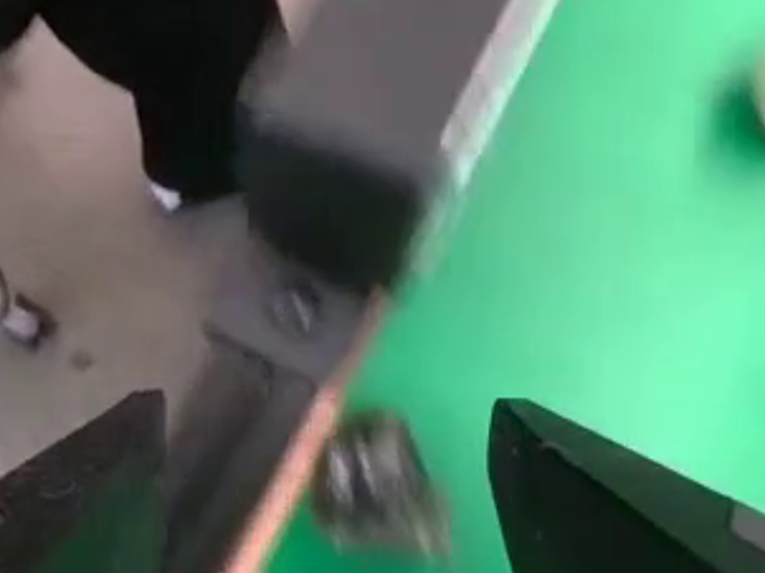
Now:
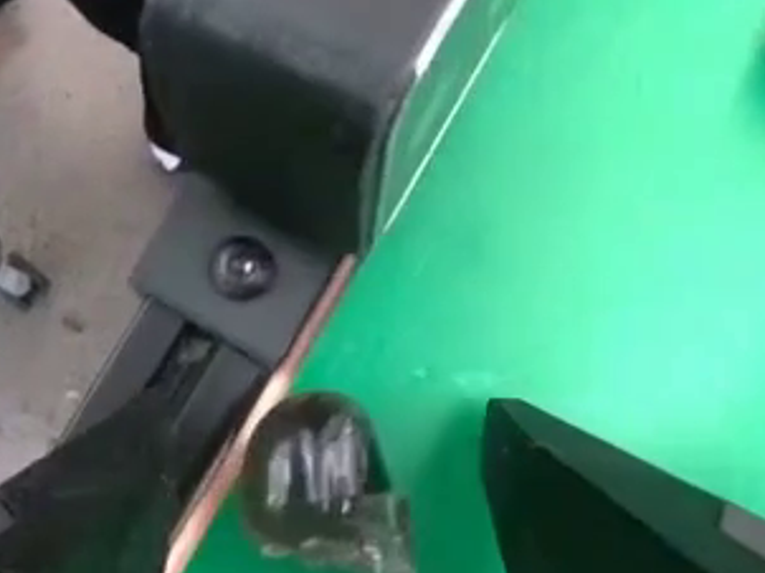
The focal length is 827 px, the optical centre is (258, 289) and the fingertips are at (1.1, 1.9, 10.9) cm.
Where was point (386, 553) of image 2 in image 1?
[432, 539]
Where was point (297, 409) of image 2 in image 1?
[351, 422]
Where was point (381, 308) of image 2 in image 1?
[411, 334]
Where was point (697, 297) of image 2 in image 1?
[673, 317]
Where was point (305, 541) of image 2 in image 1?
[364, 529]
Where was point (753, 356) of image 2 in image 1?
[724, 367]
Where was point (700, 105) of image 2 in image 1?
[661, 151]
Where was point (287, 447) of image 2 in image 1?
[346, 455]
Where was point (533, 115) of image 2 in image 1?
[526, 165]
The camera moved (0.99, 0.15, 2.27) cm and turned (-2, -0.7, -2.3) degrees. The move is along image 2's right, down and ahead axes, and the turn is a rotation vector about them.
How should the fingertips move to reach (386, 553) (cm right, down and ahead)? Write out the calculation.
Match in image 1: (432, 539)
Lens distortion: small
Without the rotation = (432, 539) rotated by (2, 0.7, 2.3) degrees = (431, 515)
Disparity in x = 431 − 386 = 45 px
Pixels from centre = 431 − 258 = 173 px
Depth = (focal length × move right − pixels from centre × move ahead) ÷ disparity = (827 × 0.99 − 173 × 2.27) ÷ 45 = (818.73 − 392.71) ÷ 45 = 426.02 ÷ 45 = 9.5 cm
Right of the camera = (x − centre x) × depth ÷ focal length = (386 − 258) × 9.5 ÷ 827 = 1.5 cm
Down from the camera = (y − centre y) × depth ÷ focal length = (553 − 289) × 9.5 ÷ 827 = 3.0 cm
From the fingertips = (right, down, depth) − fingertips = (1.5, 3.0, 9.5) − (1.1, 1.9, 10.9) = (0.4, 1.1, -1.4) cm
Between the fingers? yes
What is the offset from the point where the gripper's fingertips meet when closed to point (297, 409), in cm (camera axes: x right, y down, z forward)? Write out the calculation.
Match in image 1: (351, 422)
Lens distortion: small
Without the rotation = (351, 422) rotated by (2, 0.7, 2.3) degrees = (356, 397)
Disparity in x = 356 − 297 = 59 px
Pixels from centre = 356 − 258 = 98 px
Depth = (focal length × move right − pixels from centre × move ahead) ÷ disparity = (827 × 0.99 − 98 × 2.27) ÷ 59 = (818.73 − 222.46) ÷ 59 = 596.27 ÷ 59 = 10.1 cm
Right of the camera = (x − centre x) × depth ÷ focal length = (297 − 258) × 10.1 ÷ 827 = 0.5 cm
Down from the camera = (y − centre y) × depth ÷ focal length = (409 − 289) × 10.1 ÷ 827 = 1.5 cm
From the fingertips = (right, down, depth) − fingertips = (0.5, 1.5, 10.1) − (1.1, 1.9, 10.9) = (-0.6, -0.4, -0.8) cm
Between the fingers? yes
